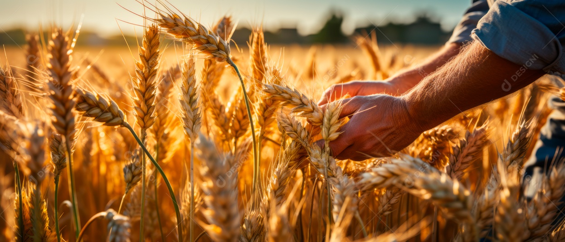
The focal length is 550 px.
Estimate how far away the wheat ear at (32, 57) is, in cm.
97.9
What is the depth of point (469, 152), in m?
0.770
